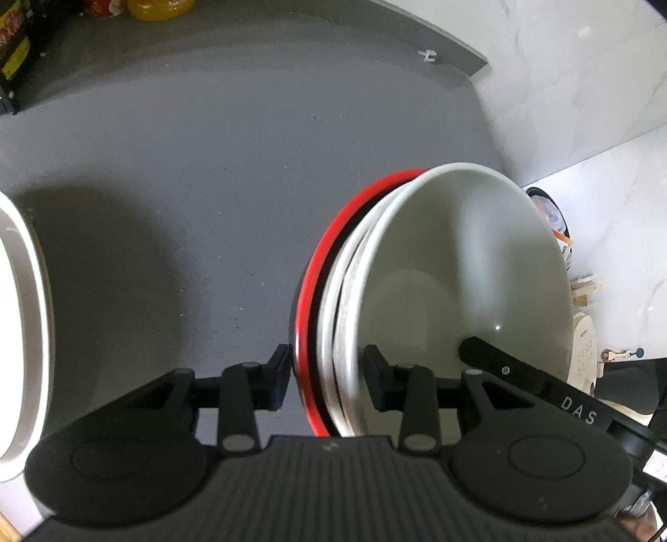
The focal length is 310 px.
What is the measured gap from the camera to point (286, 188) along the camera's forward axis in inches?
9.30

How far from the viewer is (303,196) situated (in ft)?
0.79

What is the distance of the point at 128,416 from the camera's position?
0.201 ft

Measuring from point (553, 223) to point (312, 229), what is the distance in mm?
703

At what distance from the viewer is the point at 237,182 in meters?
0.22

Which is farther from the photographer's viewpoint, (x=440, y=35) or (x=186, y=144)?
(x=440, y=35)

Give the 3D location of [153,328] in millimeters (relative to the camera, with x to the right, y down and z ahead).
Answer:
(-117, 32, 183)

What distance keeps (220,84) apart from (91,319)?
22.1 centimetres

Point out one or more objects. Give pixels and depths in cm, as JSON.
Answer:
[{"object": "grey counter", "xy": [188, 167], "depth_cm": 20.7}]

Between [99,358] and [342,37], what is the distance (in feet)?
1.35

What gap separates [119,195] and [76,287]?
73mm

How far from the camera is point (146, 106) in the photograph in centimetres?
19.7

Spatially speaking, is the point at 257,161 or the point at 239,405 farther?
the point at 257,161

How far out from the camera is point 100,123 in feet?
0.59

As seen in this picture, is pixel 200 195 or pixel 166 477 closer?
pixel 166 477

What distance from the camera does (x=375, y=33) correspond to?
321mm

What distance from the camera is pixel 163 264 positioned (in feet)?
0.63

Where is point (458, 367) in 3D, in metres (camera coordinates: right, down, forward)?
(0.089, 0.060, 0.194)
